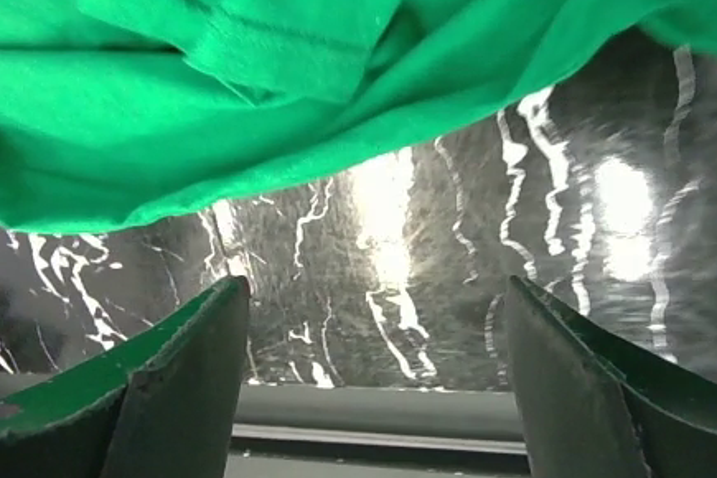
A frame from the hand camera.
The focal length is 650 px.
1. In a straight line, how far is the green cloth at <154, 12> from the fingertips? Tell me briefly.
Right now, the green cloth at <154, 12> is 13.0cm from the gripper tips.
